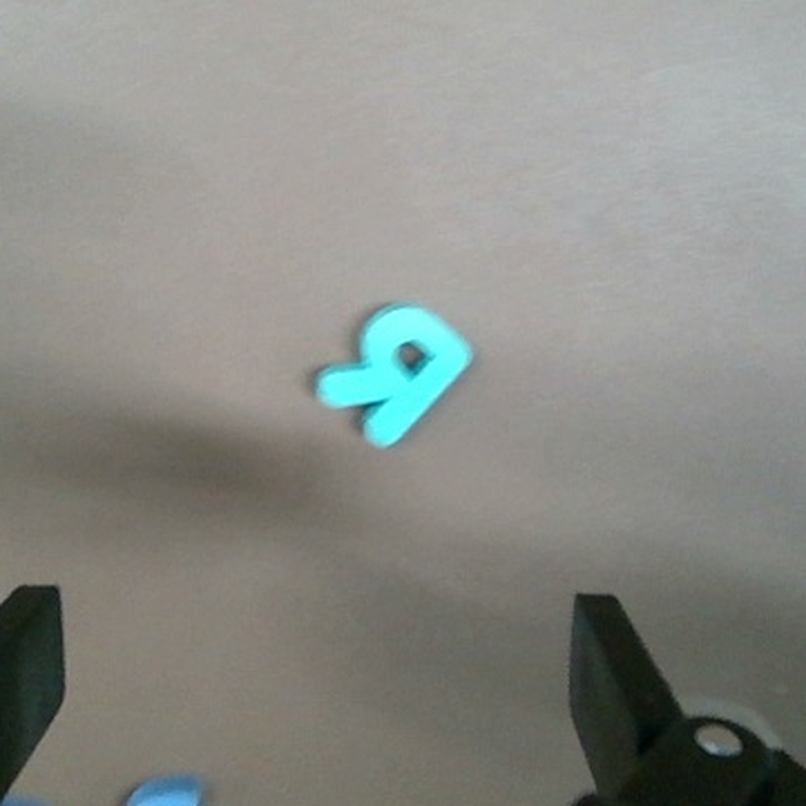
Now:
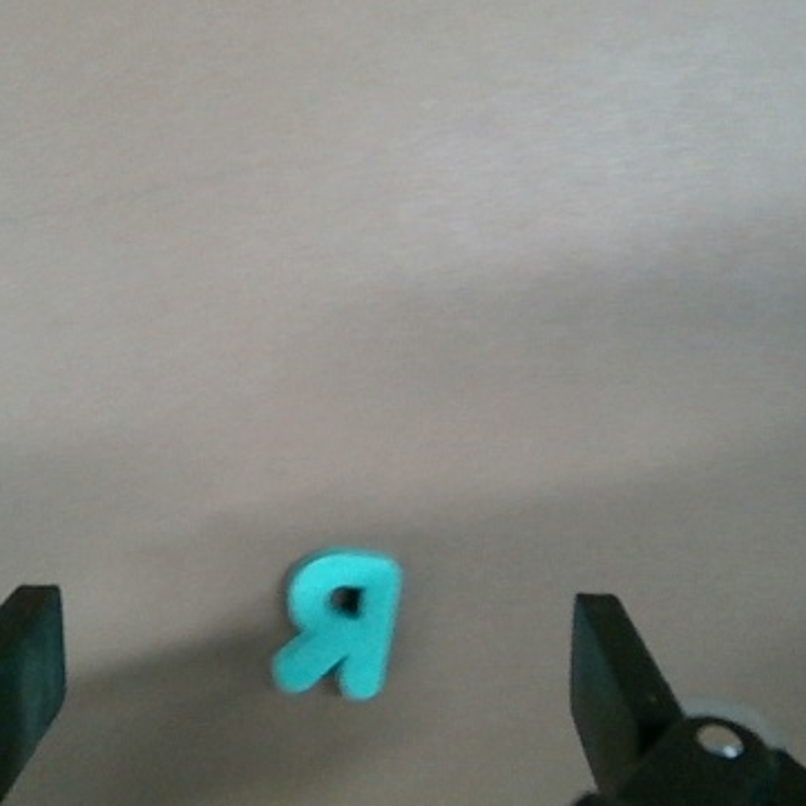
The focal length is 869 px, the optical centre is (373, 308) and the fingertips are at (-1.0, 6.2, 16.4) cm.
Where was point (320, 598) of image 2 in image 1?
[391, 343]
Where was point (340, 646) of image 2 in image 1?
[389, 388]
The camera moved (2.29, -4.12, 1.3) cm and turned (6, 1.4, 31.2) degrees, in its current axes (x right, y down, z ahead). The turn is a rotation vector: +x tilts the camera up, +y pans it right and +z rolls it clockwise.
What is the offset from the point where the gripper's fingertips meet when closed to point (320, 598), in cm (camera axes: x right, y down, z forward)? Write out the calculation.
Same point in image 1: (391, 343)
Lens distortion: small
With the camera's turn undone = (391, 343) rotated by (-6, -1.4, -31.2) degrees = (411, 421)
Shift in y = 421 - 598 = -177 px
Pixels from centre = 421 - 308 = 113 px
Depth = (focal length * move down - pixels from centre * move ahead) / shift = (869 * (-4.12) - 113 * 1.3) / (-177) = (-3580.28 - 146.9) / (-177) = -3727.18 / (-177) = 21.1 cm
Right of the camera = (x - centre x) * depth / focal length = (320 - 373) * 21.1 / 869 = -1.3 cm
Down from the camera = (y - centre y) * depth / focal length = (598 - 308) * 21.1 / 869 = 7.0 cm
Offset = (right, down, depth) - fingertips = (-1.3, 7.0, 21.1) - (-1.0, 6.2, 16.4) = (-0.3, 0.8, 4.7) cm
Between the fingers? no
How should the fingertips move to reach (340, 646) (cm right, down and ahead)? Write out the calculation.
Same point in image 1: (389, 388)
Lens distortion: small
With the camera's turn undone = (389, 388) rotated by (-6, -1.4, -31.2) degrees = (433, 462)
Shift in y = 462 - 646 = -184 px
Pixels from centre = 462 - 308 = 154 px
Depth = (focal length * move down - pixels from centre * move ahead) / shift = (869 * (-4.12) - 154 * 1.3) / (-184) = (-3580.28 - 200.2) / (-184) = -3780.48 / (-184) = 20.5 cm
Right of the camera = (x - centre x) * depth / focal length = (340 - 373) * 20.5 / 869 = -0.8 cm
Down from the camera = (y - centre y) * depth / focal length = (646 - 308) * 20.5 / 869 = 8.0 cm
Offset = (right, down, depth) - fingertips = (-0.8, 8.0, 20.5) - (-1.0, 6.2, 16.4) = (0.2, 1.8, 4.1) cm
Between the fingers? no
